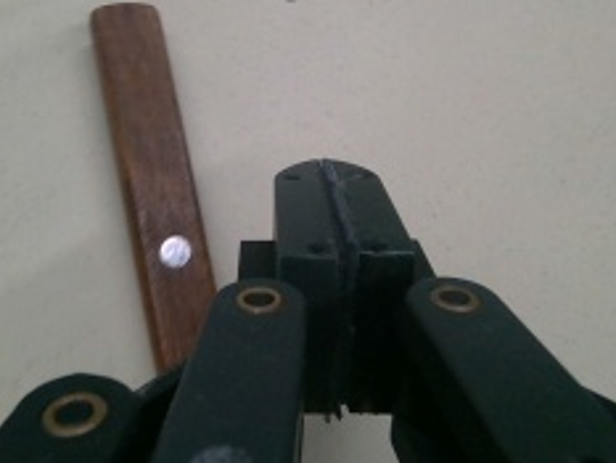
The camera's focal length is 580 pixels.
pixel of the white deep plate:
not in the image
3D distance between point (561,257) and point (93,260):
11 centimetres
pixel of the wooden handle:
(154,194)
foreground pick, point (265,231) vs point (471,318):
point (471,318)
